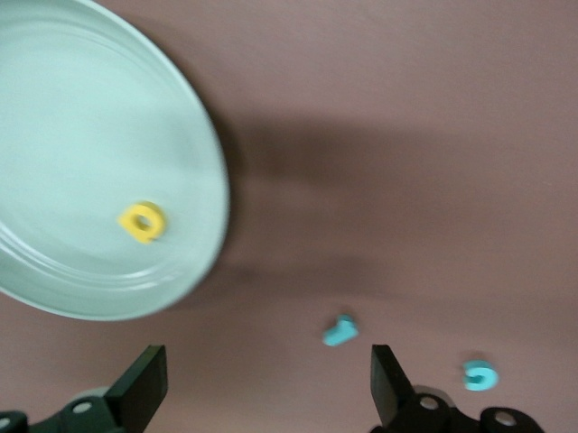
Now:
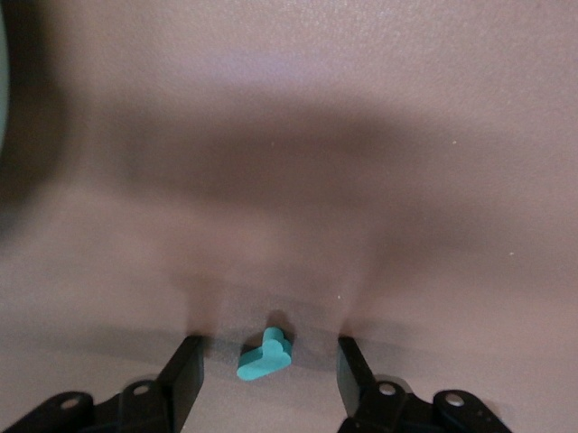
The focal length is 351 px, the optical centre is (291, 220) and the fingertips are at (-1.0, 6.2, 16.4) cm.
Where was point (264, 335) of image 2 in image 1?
[337, 319]
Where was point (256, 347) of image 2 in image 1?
[334, 326]
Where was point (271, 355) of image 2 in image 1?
[344, 330]
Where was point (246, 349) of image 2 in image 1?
[326, 327]
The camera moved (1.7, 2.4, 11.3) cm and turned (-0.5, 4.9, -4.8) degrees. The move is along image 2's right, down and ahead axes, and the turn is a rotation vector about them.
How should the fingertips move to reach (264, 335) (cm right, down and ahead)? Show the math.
Match in image 1: (337, 319)
Lens distortion: small
Without the rotation = (337, 319) rotated by (0.5, -4.9, 4.8) degrees = (298, 317)
Shift in x = 298 - 264 = 34 px
Pixels from centre = 298 - 291 = 7 px
Depth = (focal length × move right - pixels from centre × move ahead) / shift = (351 × 1.7 - 7 × 11.3) / 34 = (596.7 - 79.1) / 34 = 517.6 / 34 = 15.2 cm
Right of the camera = (x - centre x) × depth / focal length = (264 - 291) × 15.2 / 351 = -1.2 cm
Down from the camera = (y - centre y) × depth / focal length = (335 - 220) × 15.2 / 351 = 5.0 cm
From the fingertips = (right, down, depth) - fingertips = (-1.2, 5.0, 15.2) - (-1.0, 6.2, 16.4) = (-0.2, -1.2, -1.2) cm
Is that point where the fingertips would close? maybe
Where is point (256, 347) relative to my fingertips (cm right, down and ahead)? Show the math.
Match in image 1: (334, 326)
Lens distortion: small
Without the rotation = (334, 326) rotated by (0.5, -4.9, 4.8) degrees = (295, 324)
Shift in x = 295 - 256 = 39 px
Pixels from centre = 295 - 291 = 4 px
Depth = (focal length × move right - pixels from centre × move ahead) / shift = (351 × 1.7 - 4 × 11.3) / 39 = (596.7 - 45.2) / 39 = 551.5 / 39 = 14.1 cm
Right of the camera = (x - centre x) × depth / focal length = (256 - 291) × 14.1 / 351 = -1.4 cm
Down from the camera = (y - centre y) × depth / focal length = (347 - 220) × 14.1 / 351 = 5.1 cm
From the fingertips = (right, down, depth) - fingertips = (-1.4, 5.1, 14.1) - (-1.0, 6.2, 16.4) = (-0.4, -1.1, -2.3) cm
Is that point where the fingertips would close? maybe
